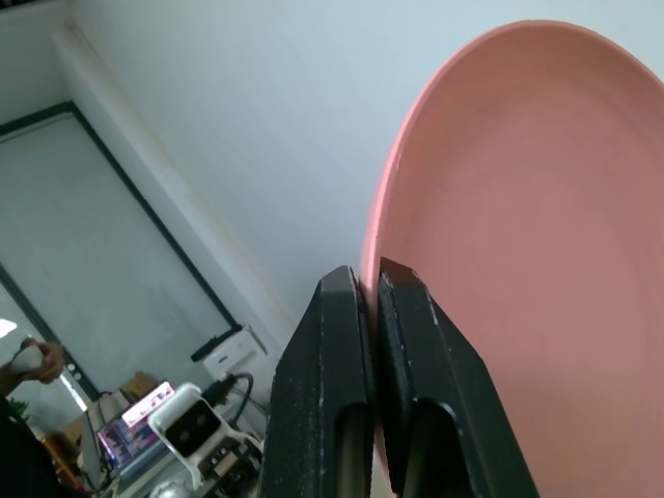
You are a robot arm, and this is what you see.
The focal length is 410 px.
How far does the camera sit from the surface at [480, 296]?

Around 127 mm.

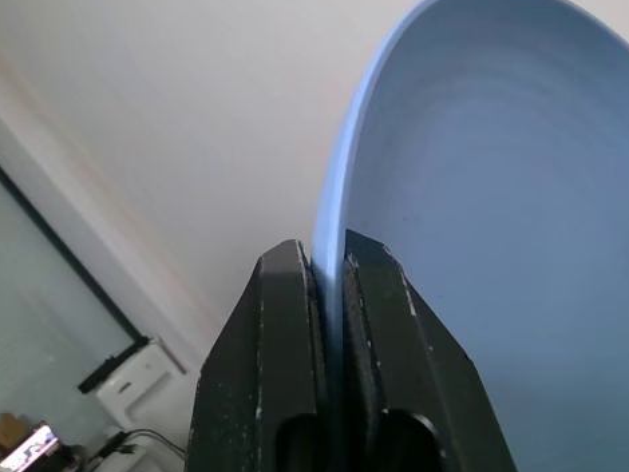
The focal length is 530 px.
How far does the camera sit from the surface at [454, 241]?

Around 137 mm.

